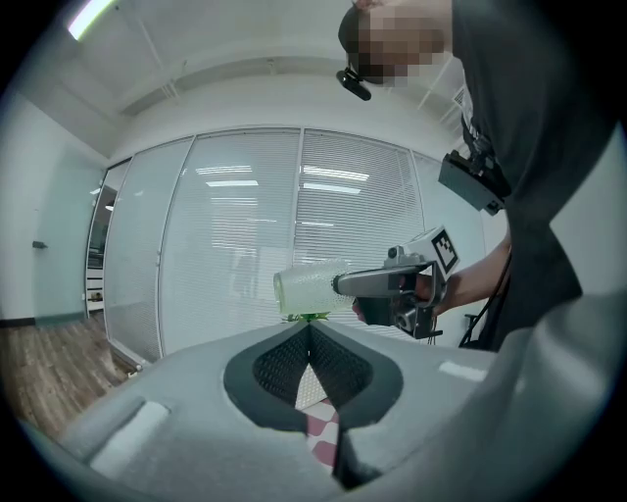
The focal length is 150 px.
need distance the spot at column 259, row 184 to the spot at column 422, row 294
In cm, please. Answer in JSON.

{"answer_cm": 119.5}

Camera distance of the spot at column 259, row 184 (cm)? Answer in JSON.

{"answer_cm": 106.2}

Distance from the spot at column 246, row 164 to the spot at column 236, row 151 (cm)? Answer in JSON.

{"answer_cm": 20.3}

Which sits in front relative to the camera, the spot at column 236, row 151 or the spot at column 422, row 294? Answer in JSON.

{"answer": "spot at column 422, row 294"}

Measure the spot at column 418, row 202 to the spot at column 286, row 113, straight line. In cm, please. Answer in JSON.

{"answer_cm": 155.7}

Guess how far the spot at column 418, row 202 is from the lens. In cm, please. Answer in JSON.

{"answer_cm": 114.0}

